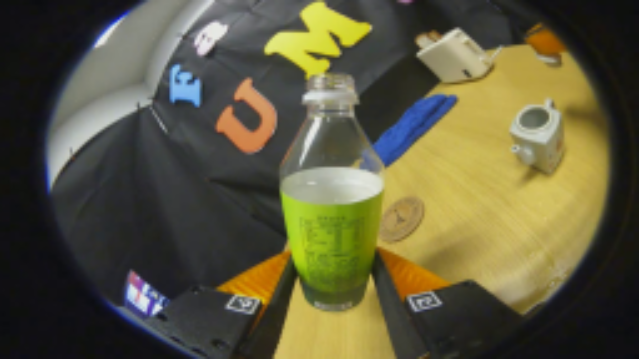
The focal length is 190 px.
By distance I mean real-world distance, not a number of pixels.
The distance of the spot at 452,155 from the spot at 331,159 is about 11.7 inches.
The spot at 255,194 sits 33.2 inches from the camera.
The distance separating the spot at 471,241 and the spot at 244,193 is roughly 34.6 inches.
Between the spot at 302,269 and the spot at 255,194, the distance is 31.2 inches.
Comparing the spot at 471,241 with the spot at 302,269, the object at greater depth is the spot at 471,241.
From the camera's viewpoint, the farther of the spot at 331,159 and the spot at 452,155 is the spot at 452,155.
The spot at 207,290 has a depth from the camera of 2.6 inches.
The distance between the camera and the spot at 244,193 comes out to 33.5 inches.
